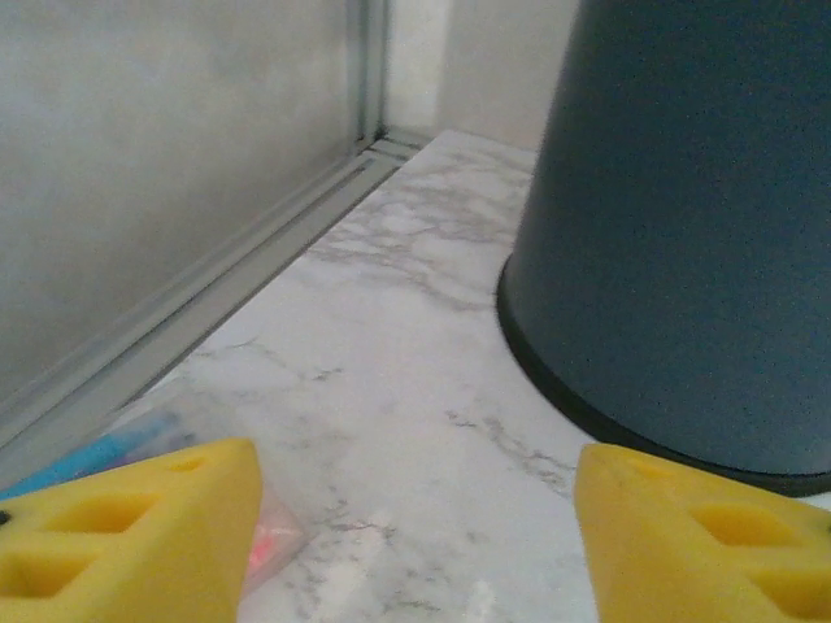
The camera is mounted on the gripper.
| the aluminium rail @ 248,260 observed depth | 355mm |
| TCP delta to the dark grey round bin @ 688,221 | right 96mm; up 11mm; forward 106mm |
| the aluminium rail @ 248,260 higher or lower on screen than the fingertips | higher |
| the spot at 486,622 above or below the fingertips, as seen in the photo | below |
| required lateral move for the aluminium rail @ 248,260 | left |
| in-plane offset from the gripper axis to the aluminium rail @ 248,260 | left 121mm; down 72mm |
